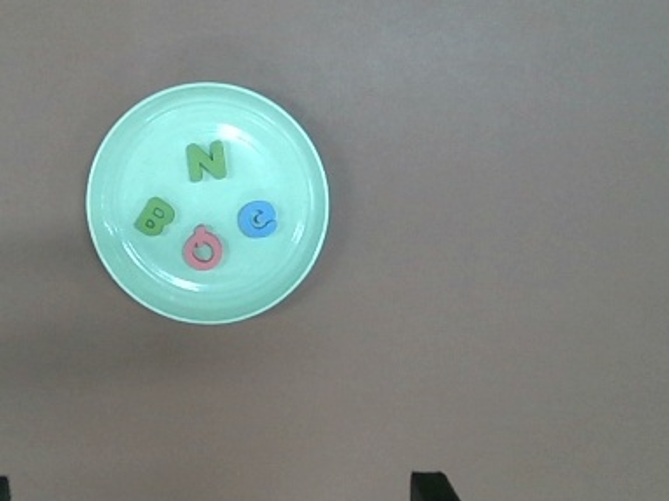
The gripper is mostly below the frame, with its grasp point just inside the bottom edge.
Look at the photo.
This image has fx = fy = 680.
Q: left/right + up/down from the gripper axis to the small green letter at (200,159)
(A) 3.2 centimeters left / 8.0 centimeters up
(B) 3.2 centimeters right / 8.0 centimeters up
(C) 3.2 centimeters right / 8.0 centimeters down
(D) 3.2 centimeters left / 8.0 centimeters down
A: (A)
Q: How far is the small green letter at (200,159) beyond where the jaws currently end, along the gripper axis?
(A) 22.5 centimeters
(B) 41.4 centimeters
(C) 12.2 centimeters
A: (B)
